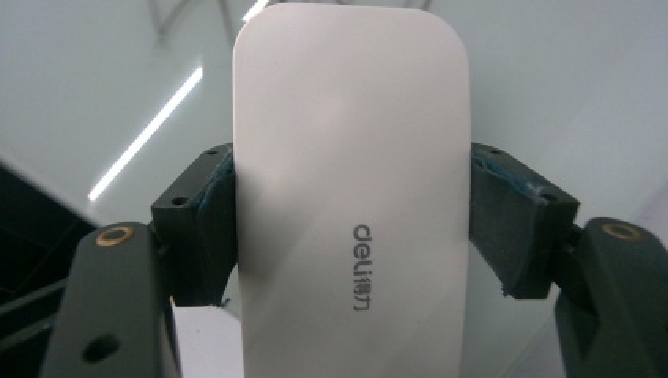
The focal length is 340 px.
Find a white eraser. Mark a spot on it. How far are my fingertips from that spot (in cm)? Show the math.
Where the fingertips would meet: at (349, 174), depth ≈ 10.8 cm
White eraser: at (353, 107), depth ≈ 9.5 cm
Forward = object depth - fingertip depth = 9.5 - 10.8 = -1.3 cm
Right of the fingertips ≈ 0.1 cm
Down from the fingertips ≈ -1.8 cm
Distance = sqrt(forward^2 + right^2 + down^2) = sqrt((-1.3)^2 + 0.1^2 + (-1.8)^2) = 2.2 cm
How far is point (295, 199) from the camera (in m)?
0.095
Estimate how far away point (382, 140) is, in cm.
9.6
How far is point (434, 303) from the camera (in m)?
0.099
